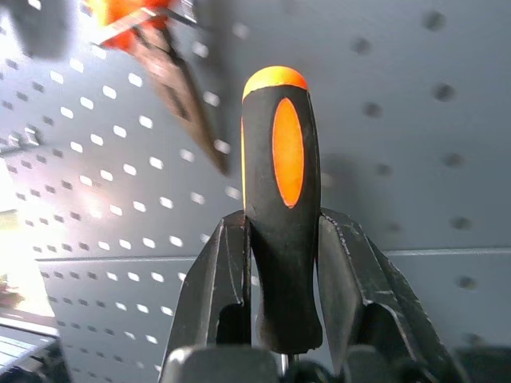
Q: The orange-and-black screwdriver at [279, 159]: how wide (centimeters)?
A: ~2.1 centimeters
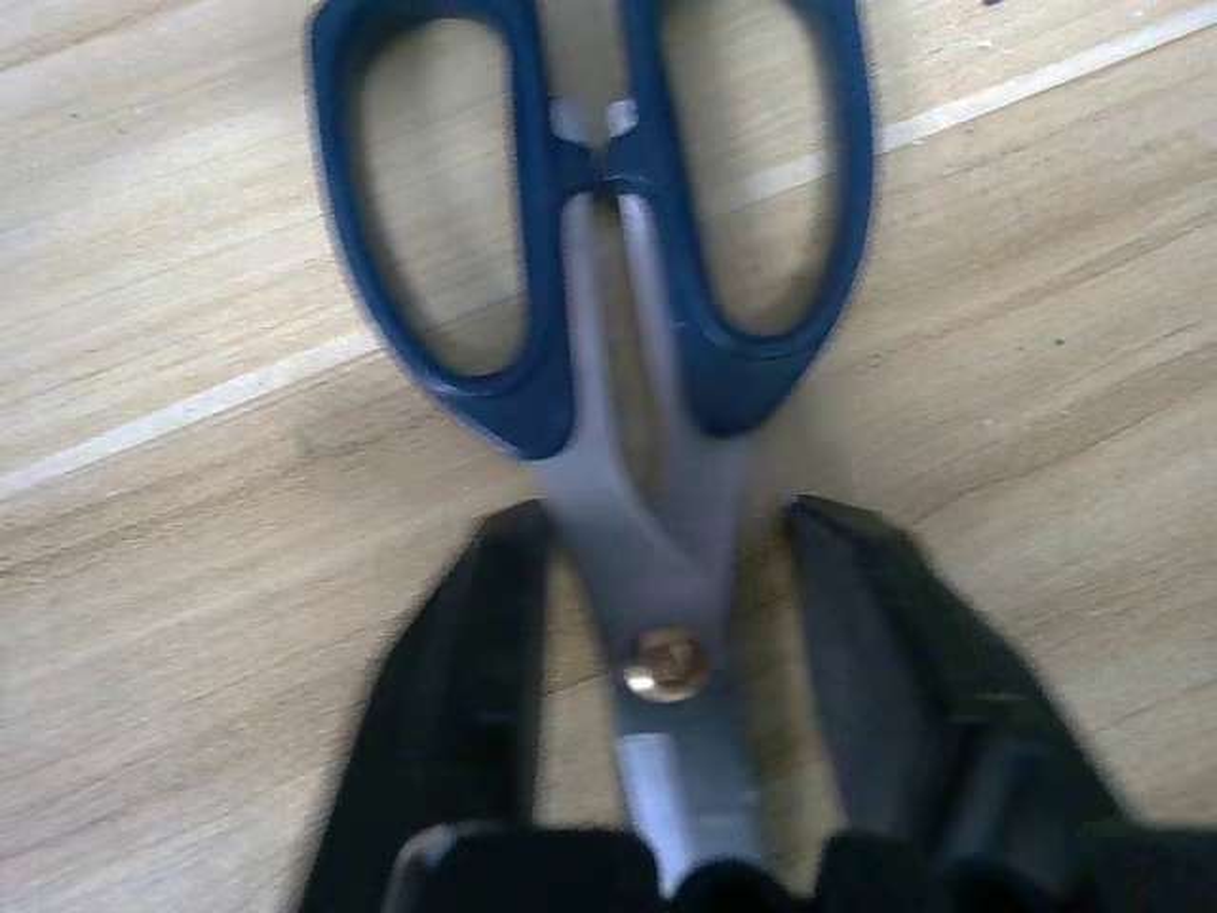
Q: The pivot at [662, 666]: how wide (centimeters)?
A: ~1.1 centimeters
